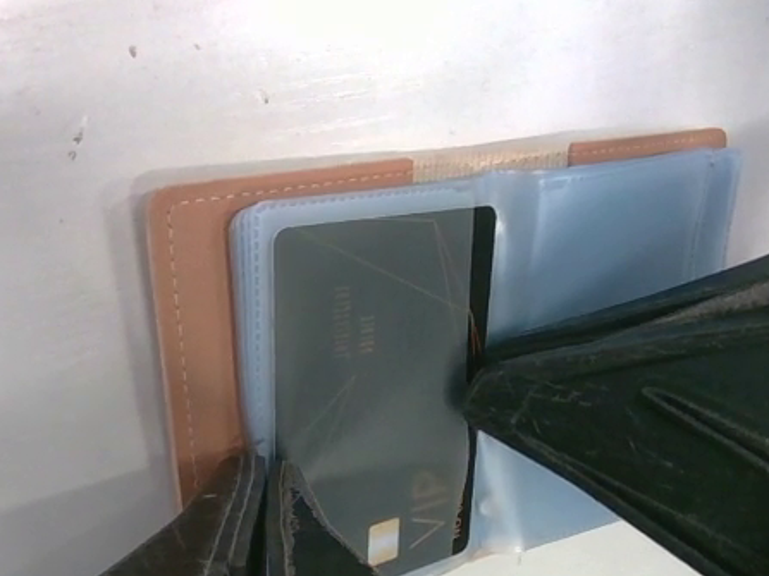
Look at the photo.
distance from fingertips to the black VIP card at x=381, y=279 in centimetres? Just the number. 4.5
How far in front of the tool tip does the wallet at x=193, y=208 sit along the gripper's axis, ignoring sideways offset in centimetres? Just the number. 3.0
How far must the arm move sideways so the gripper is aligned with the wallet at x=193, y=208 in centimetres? 1.4 left
